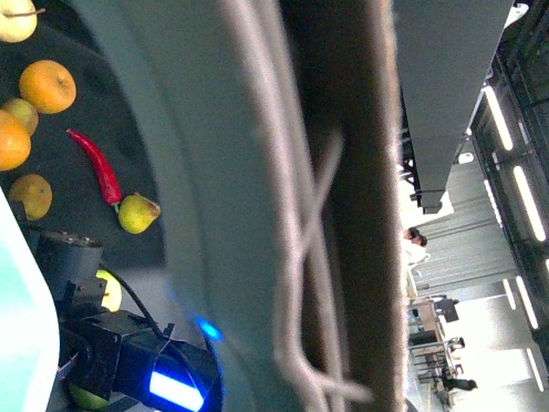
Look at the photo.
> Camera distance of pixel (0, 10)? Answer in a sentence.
From the viewpoint of this photo, pixel (0, 10) is 0.606 meters away.
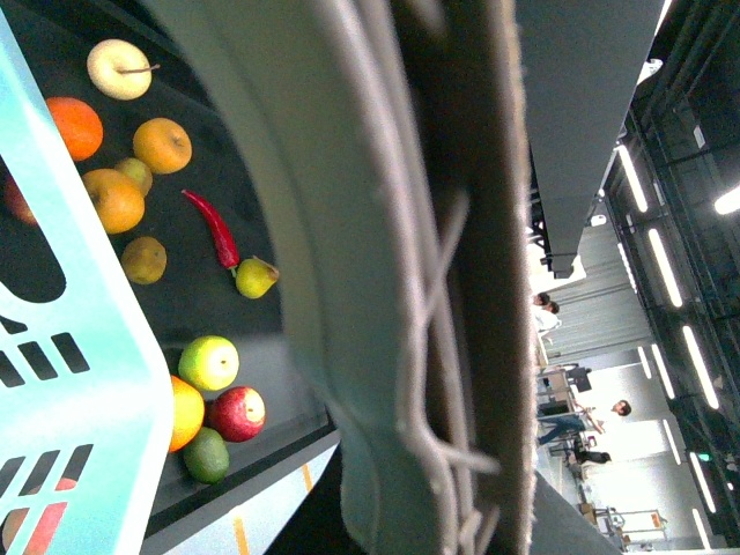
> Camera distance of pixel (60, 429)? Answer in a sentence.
From the viewpoint of this photo, pixel (60, 429) is 0.220 meters away.
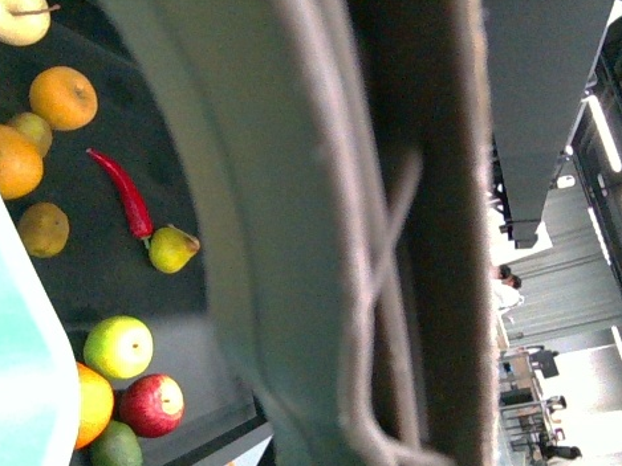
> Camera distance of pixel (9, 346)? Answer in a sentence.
From the viewpoint of this photo, pixel (9, 346) is 0.209 meters away.
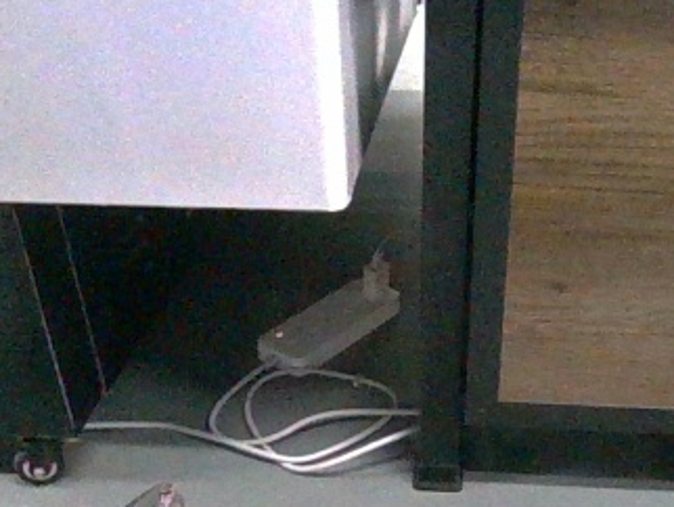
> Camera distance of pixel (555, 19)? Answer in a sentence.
From the viewpoint of this photo, pixel (555, 19) is 0.621 meters away.
